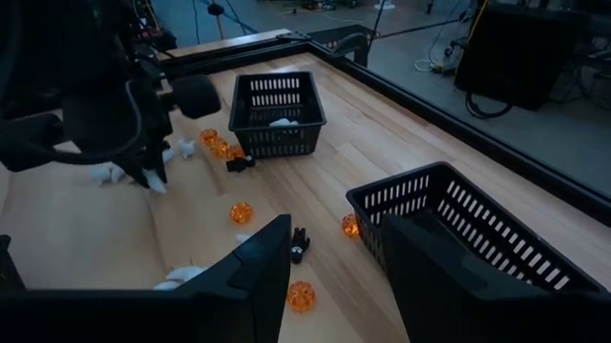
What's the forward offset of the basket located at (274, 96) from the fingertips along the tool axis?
Around 367 mm.
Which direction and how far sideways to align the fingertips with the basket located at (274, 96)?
Left by 63 mm.
